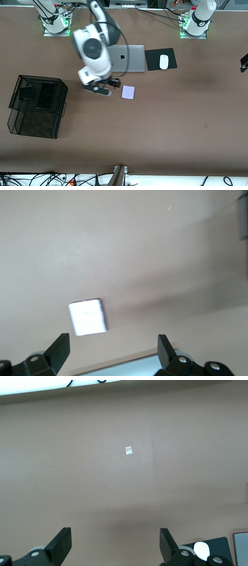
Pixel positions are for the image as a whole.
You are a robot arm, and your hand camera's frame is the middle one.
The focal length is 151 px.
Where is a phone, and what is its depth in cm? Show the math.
Pixel: (87, 317)
Edge pixels: (84, 300), (91, 333)
Span in the image = √((91 − 84)² + (333 − 300)²) = 34 px
Physical span ≈ 8.7 cm
Distance from the camera = focal length × physical span ÷ span in the image = 151 × 8.7 ÷ 34 = 38.6 cm
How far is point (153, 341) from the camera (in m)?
0.379
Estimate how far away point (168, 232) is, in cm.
34.0
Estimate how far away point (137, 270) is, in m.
0.355
